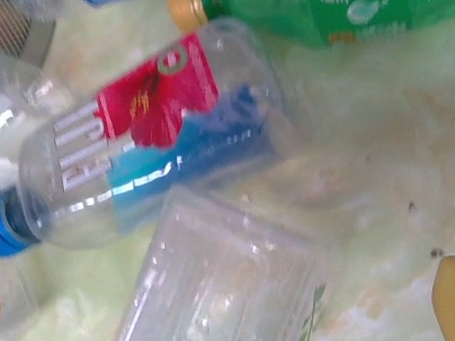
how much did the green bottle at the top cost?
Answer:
i can't tell what it cost from the photo.
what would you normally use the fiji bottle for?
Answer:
it's normally used for holding drinking water.
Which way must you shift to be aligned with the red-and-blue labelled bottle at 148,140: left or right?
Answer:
left
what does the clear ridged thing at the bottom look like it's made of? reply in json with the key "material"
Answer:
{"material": "plastic"}
